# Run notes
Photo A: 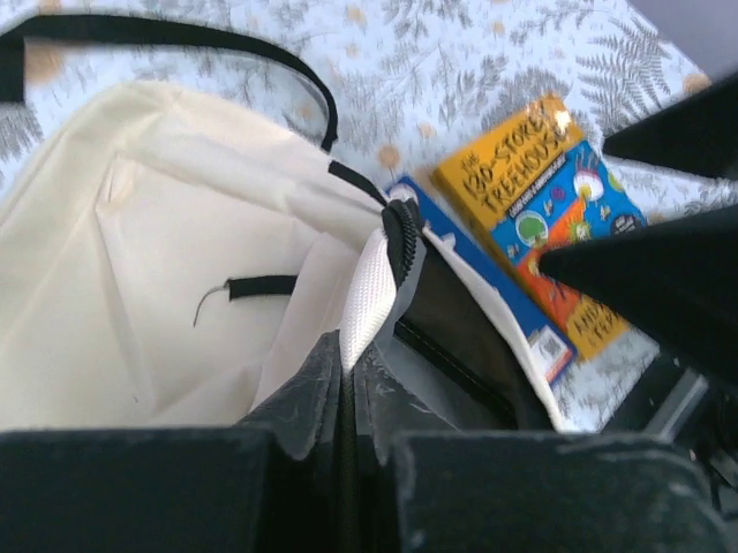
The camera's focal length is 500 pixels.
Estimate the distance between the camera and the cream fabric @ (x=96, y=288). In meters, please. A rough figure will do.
0.30
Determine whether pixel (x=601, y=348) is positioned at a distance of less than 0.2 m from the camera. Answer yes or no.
no
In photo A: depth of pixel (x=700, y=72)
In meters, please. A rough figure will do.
0.53
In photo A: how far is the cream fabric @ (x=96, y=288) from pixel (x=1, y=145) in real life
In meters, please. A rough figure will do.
0.16
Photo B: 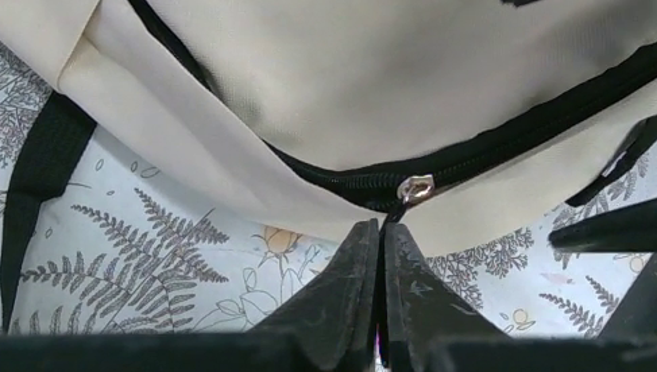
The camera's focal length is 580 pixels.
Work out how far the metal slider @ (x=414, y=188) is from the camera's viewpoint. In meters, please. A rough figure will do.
0.17
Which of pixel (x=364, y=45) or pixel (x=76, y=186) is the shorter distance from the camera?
pixel (x=364, y=45)
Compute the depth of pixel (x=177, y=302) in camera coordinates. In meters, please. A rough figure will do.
0.27
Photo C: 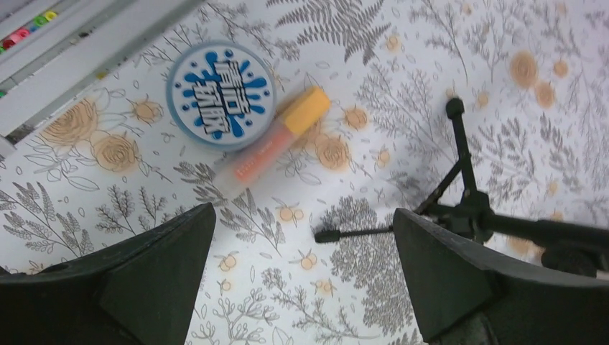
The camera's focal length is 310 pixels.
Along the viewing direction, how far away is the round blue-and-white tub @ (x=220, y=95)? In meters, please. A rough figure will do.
0.18
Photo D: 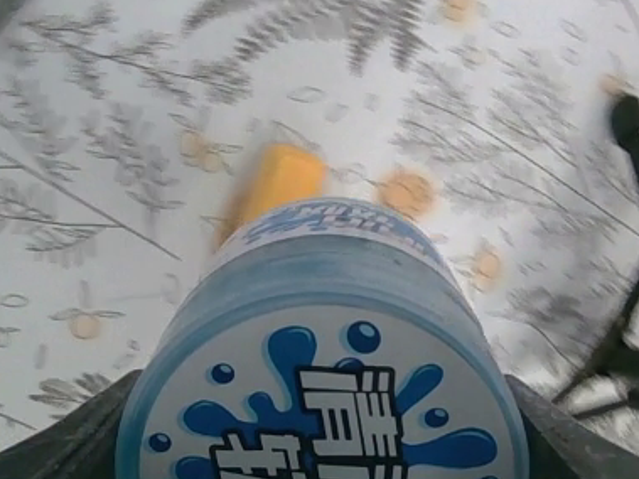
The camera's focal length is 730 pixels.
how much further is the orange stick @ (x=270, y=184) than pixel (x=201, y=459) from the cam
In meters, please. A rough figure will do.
0.16
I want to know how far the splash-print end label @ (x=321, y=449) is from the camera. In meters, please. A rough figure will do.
0.11
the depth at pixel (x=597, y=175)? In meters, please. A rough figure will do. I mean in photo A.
0.43
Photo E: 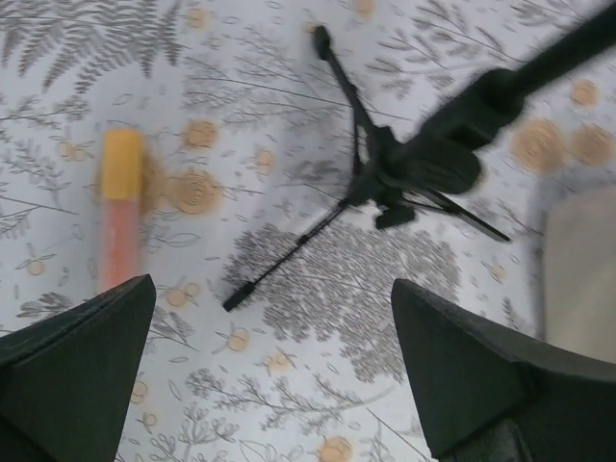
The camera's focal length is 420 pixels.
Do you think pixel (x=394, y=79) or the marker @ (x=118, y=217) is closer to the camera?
marker @ (x=118, y=217)
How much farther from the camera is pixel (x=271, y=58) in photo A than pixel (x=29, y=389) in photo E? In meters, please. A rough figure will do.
0.35
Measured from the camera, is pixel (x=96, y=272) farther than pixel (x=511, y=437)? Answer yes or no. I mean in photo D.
yes
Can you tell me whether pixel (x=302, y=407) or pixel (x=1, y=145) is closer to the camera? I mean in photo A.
pixel (x=302, y=407)
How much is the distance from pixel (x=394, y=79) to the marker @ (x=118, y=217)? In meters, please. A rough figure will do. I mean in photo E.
0.20
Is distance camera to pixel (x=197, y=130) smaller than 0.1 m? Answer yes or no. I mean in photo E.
no
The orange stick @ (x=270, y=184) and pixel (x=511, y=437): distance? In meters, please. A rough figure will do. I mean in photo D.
0.18
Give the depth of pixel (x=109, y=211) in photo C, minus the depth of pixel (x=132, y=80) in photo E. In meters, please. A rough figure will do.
-0.04
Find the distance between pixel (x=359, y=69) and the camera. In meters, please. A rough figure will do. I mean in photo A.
0.44
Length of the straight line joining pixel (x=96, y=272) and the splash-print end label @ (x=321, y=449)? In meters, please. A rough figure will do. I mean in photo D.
0.18
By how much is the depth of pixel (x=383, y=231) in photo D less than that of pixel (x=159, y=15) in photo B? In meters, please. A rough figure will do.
0.09
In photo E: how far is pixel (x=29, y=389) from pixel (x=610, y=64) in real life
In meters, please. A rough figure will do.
0.40
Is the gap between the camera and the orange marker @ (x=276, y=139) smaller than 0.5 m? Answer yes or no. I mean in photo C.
yes
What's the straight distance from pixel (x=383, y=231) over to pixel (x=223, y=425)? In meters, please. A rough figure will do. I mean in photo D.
0.05
